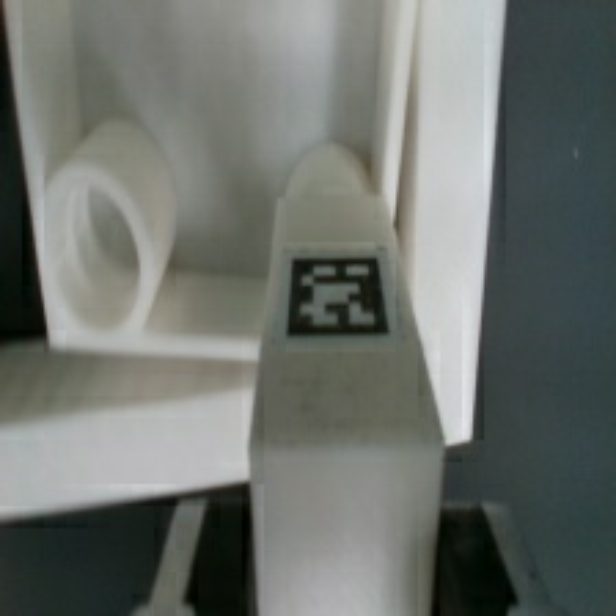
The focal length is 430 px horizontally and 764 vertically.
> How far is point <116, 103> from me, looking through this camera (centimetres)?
I'd estimate 14 centimetres.
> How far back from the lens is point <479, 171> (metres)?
It's roughly 0.12 metres from the lens.
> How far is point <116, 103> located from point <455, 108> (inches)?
Straight line: 4 inches.
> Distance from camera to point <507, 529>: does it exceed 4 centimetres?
yep
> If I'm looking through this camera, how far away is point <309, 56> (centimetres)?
It's about 14 centimetres away.
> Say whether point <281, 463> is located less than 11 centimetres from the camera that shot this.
yep
